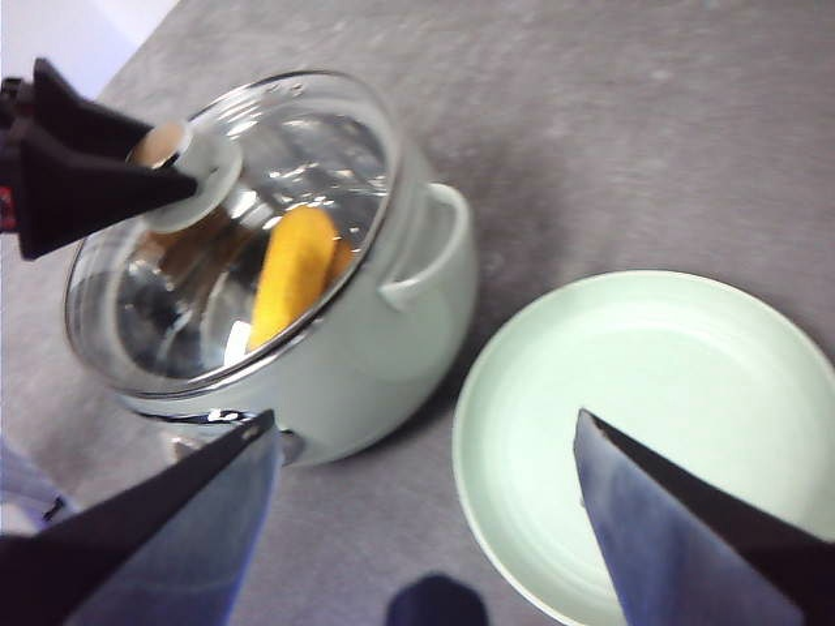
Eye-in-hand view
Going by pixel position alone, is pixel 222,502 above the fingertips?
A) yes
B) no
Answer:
B) no
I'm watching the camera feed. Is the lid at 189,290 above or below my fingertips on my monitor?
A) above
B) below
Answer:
A) above
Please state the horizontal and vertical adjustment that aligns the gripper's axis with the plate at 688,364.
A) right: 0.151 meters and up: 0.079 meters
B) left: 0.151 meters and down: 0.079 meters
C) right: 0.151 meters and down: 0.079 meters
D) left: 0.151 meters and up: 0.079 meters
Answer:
C) right: 0.151 meters and down: 0.079 meters
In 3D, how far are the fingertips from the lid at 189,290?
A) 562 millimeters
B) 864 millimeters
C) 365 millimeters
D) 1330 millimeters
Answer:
C) 365 millimeters
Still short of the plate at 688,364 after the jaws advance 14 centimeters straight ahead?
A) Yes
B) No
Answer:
A) Yes
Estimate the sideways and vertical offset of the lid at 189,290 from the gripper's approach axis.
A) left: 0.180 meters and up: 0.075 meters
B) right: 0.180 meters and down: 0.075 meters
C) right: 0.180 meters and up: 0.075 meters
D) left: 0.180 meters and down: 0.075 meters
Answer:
D) left: 0.180 meters and down: 0.075 meters
